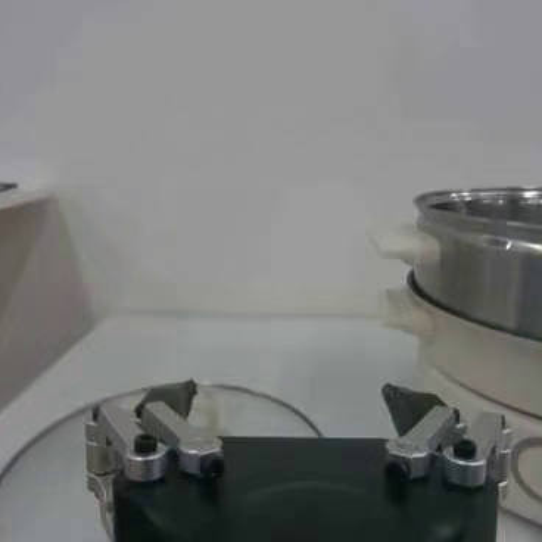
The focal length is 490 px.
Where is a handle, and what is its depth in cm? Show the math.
Location: (399, 242)
Edge pixels: (371, 244), (438, 244)
Size in the image = 438 - 371 = 67 px
Actual size: about 5.2 cm
Depth = focal length * actual size / size in the image = 490 * 5.2 / 67 = 38.0 cm
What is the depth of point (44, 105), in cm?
70.0
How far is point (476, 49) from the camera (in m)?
0.654
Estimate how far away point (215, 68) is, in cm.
67.6
